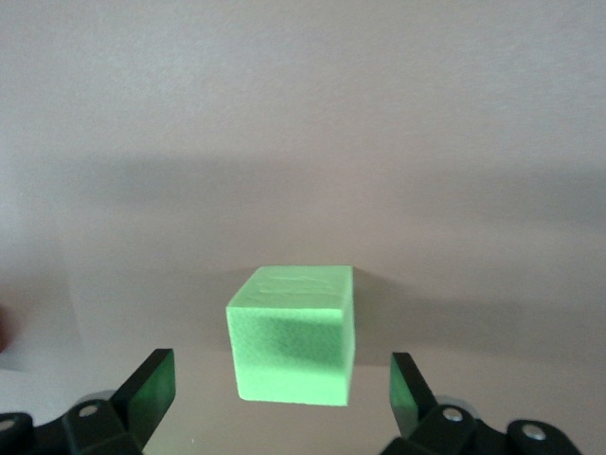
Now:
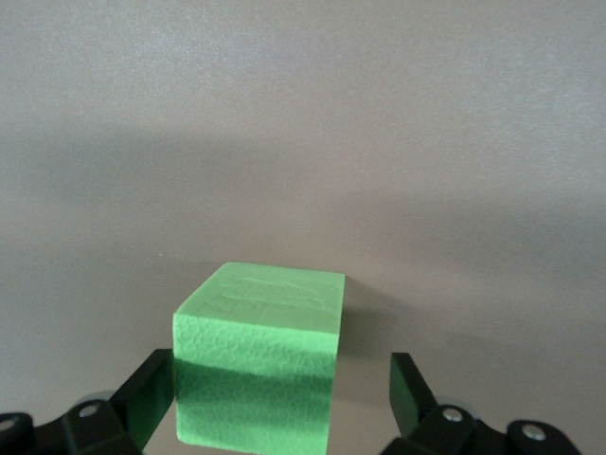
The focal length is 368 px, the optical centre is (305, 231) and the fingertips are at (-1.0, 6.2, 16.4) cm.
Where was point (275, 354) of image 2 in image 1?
[300, 328]
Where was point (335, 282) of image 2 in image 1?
[343, 273]
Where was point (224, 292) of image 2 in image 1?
[260, 289]
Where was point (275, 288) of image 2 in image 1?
[297, 282]
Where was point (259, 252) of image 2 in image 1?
[285, 255]
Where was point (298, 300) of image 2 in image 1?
[314, 289]
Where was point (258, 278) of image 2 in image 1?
[285, 276]
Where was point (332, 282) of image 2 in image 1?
[341, 273]
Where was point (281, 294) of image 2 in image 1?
[302, 286]
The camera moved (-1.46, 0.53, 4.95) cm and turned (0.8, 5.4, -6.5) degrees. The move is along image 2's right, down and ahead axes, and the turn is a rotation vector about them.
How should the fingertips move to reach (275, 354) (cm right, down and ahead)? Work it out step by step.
Match in image 1: (300, 328)
Lens distortion: small
Corrected for the turn = (300, 328) rotated by (-0.8, -5.4, 6.5) degrees = (254, 331)
Parallax in y = 331 − 354 = -23 px
Pixels from centre = 331 − 231 = 100 px
Depth = (focal length × move down − pixels from centre × move ahead) ÷ parallax = (368 × 0.53 − 100 × 4.95) ÷ (-23) = (195.04 − 495) ÷ (-23) = -299.96 ÷ (-23) = 13.0 cm
Right of the camera = (x − centre x) × depth ÷ focal length = (275 − 305) × 13.0 ÷ 368 = -1.1 cm
Down from the camera = (y − centre y) × depth ÷ focal length = (354 − 231) × 13.0 ÷ 368 = 4.3 cm
Offset = (right, down, depth) − fingertips = (-1.1, 4.3, 13.0) − (-1.0, 6.2, 16.4) = (-0.1, -1.9, -3.4) cm
Between the fingers? no
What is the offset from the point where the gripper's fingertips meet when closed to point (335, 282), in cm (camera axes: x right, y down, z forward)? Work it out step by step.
Match in image 1: (343, 273)
Lens distortion: small
Corrected for the turn = (343, 273) rotated by (-0.8, -5.4, 6.5) degrees = (303, 280)
Parallax in x = 303 − 335 = -32 px
Pixels from centre = 303 − 305 = -2 px
Depth = (focal length × move right − pixels from centre × move ahead) ÷ parallax = (368 × (-1.46) − (-2) × 4.95) ÷ (-32) = (-537.28 − (-9.9)) ÷ (-32) = -527.38 ÷ (-32) = 16.5 cm
Right of the camera = (x − centre x) × depth ÷ focal length = (335 − 305) × 16.5 ÷ 368 = 1.3 cm
Down from the camera = (y − centre y) × depth ÷ focal length = (282 − 231) × 16.5 ÷ 368 = 2.3 cm
Offset = (right, down, depth) − fingertips = (1.3, 2.3, 16.5) − (-1.0, 6.2, 16.4) = (2.3, -3.9, 0.1) cm
Between the fingers? no
